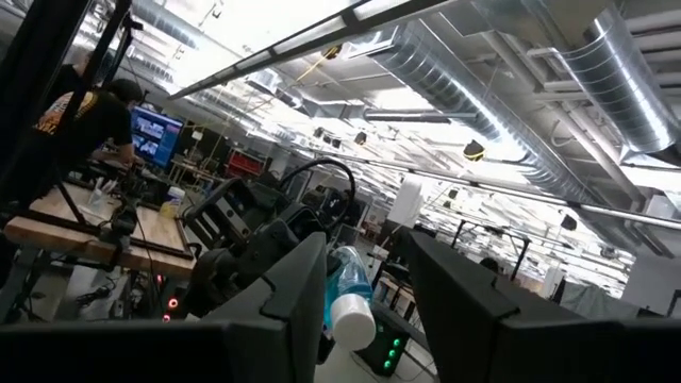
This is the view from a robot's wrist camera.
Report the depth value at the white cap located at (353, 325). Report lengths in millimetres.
176
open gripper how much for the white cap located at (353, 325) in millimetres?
21
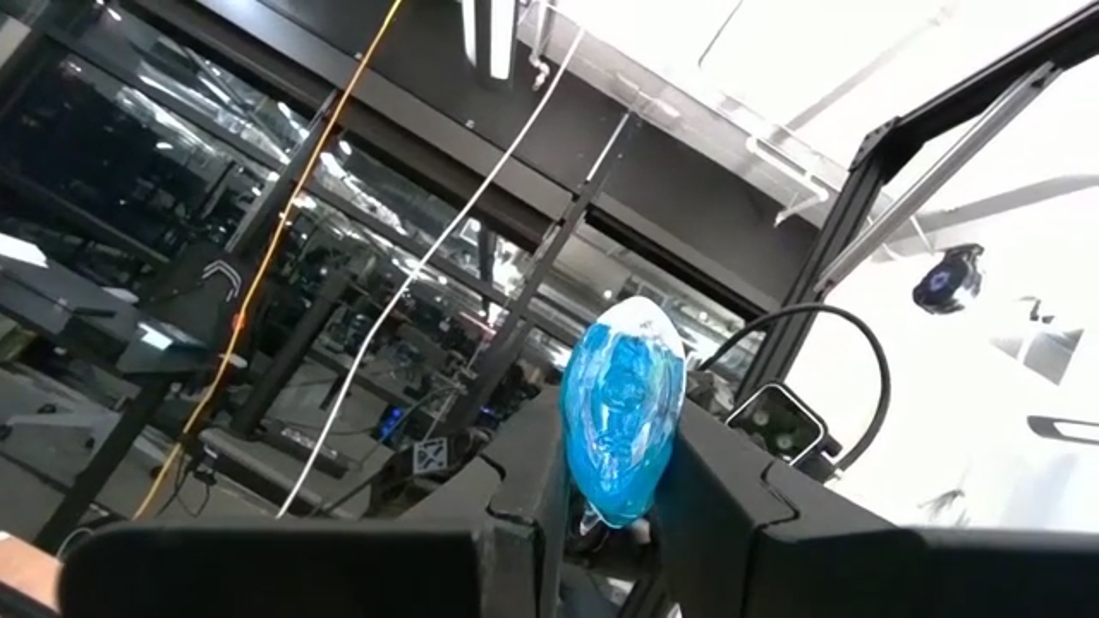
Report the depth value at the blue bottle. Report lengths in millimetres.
83
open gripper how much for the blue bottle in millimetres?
18
